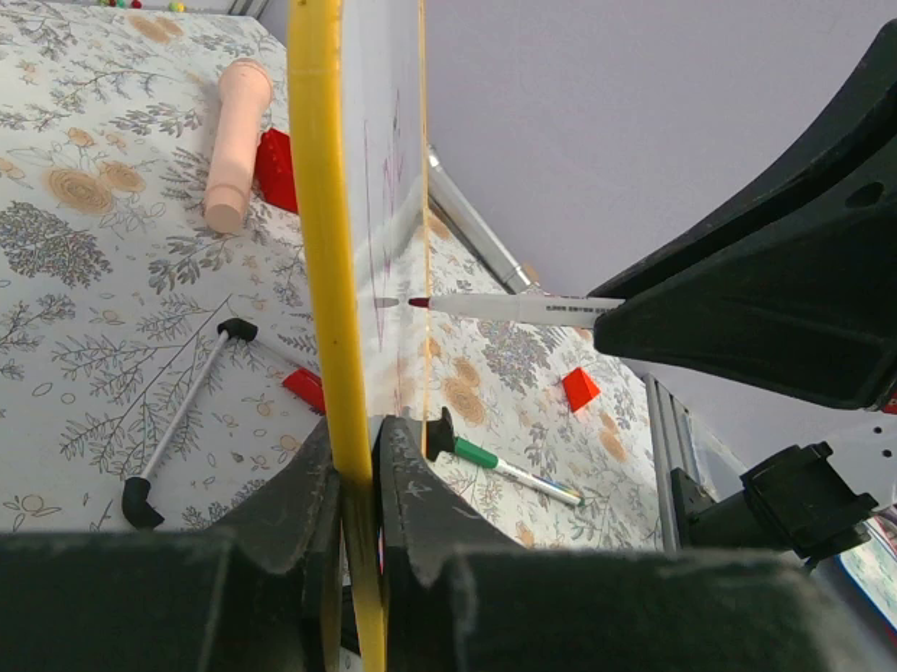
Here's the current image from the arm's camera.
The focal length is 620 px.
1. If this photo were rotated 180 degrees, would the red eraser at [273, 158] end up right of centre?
yes
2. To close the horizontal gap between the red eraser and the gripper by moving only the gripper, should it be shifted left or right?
left
